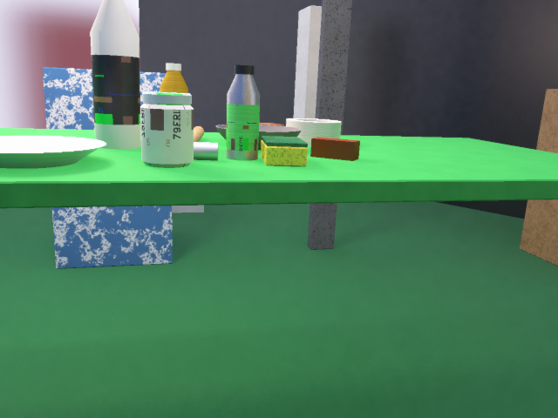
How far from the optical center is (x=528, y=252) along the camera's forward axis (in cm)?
244.8

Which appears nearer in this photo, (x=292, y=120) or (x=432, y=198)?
(x=432, y=198)

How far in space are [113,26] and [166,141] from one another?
0.264 meters

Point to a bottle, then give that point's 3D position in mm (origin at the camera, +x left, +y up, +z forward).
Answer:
[242,116], at (54, 140, 742)

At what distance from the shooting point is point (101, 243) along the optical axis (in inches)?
78.30

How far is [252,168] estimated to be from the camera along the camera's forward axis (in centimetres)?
69.0

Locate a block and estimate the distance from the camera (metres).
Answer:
(335, 148), 0.815 metres

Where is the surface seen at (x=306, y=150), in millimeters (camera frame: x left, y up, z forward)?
(-40, 86, 717)

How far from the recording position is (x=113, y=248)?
2.006 m

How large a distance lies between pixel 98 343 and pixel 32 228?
1.309 meters

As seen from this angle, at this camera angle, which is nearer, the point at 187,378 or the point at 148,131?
the point at 148,131

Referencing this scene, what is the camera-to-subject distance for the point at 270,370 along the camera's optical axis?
1.332m

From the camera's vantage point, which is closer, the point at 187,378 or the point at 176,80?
the point at 176,80

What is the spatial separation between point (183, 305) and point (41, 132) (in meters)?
0.858

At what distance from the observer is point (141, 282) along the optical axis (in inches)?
73.86

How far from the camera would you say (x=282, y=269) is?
2.078 meters

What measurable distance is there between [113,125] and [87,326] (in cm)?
92.5

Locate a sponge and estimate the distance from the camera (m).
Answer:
[283,151], 0.713 m

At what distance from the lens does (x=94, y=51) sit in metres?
0.792

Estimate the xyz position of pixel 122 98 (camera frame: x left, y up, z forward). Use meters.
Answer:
(0.256, 0.180, 0.806)

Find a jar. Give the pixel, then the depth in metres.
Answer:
[166,130], 0.644 metres
